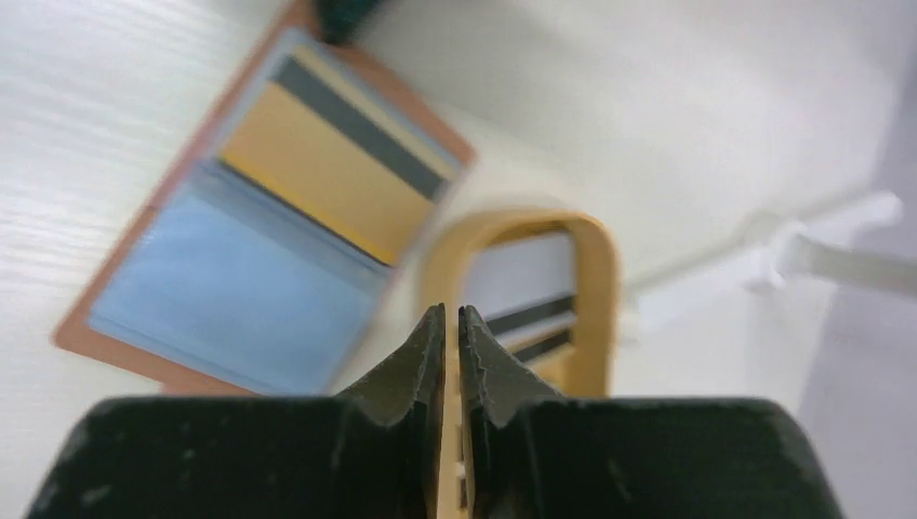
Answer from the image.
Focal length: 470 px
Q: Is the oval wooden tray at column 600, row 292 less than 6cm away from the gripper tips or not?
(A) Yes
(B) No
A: (B) No
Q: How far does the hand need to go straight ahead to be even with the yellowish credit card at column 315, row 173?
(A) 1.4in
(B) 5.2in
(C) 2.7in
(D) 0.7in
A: (C) 2.7in
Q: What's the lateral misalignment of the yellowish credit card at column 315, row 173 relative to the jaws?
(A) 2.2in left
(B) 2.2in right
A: (A) 2.2in left
